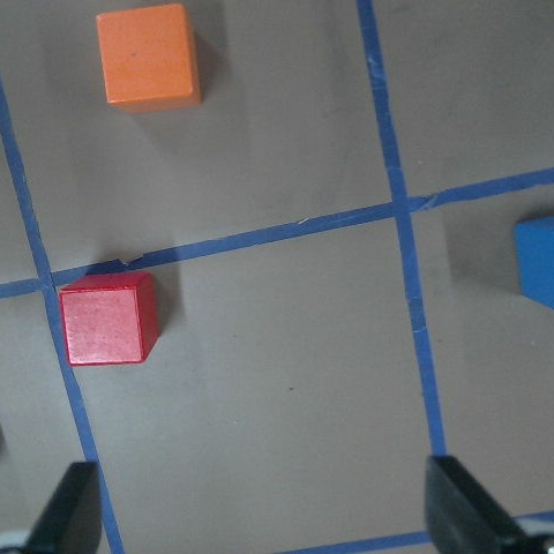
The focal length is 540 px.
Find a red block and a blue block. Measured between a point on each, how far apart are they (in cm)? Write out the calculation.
Red block: pixel (110, 314), depth ≈ 32.1 cm
Blue block: pixel (552, 242), depth ≈ 30.5 cm
Difference across the image ≈ 25.8 cm
Depth difference = 32.1 − 30.5 = 1.6 cm
Straight-line distance = √(difference across the image² + depth difference²) = √(25.8² + 1.6²) = 25.8 cm
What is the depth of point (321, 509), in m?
0.390
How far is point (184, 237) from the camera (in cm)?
36.1
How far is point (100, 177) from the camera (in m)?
0.358
